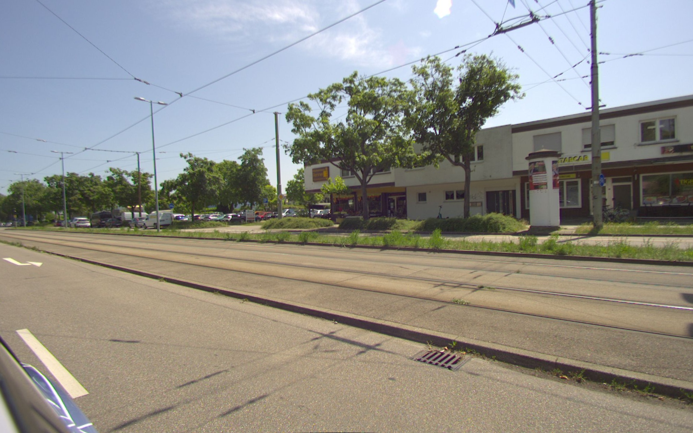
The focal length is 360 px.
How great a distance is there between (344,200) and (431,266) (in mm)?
30834

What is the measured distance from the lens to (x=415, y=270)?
27.9 ft

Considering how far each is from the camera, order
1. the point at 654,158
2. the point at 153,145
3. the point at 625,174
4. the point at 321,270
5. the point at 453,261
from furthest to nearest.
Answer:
the point at 153,145
the point at 625,174
the point at 654,158
the point at 453,261
the point at 321,270

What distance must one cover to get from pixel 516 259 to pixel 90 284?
10595 millimetres

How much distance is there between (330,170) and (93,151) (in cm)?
2139

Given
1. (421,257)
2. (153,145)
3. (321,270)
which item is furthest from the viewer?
(153,145)

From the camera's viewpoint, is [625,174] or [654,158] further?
[625,174]

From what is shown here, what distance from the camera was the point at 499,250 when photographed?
34.0ft

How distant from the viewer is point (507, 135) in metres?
26.2

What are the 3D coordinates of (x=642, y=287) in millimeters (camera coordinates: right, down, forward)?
(5050, 1166, 6035)

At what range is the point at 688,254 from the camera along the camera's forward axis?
7962mm

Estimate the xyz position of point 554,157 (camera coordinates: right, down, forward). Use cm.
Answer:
(1106, -292, 1866)

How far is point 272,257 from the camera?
12212 mm

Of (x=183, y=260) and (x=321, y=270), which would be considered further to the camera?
(x=183, y=260)

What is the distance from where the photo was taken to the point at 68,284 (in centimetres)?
864

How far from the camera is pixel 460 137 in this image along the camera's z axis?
20720mm

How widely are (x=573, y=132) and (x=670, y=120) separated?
5.10 meters

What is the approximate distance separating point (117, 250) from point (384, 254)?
13.4m

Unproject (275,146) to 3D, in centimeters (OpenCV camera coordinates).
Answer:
(-600, -616, 3313)

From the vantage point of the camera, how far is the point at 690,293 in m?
5.44

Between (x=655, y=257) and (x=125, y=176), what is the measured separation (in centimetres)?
6461

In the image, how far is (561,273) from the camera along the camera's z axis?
7.50 meters

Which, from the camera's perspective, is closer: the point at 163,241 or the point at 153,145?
the point at 163,241
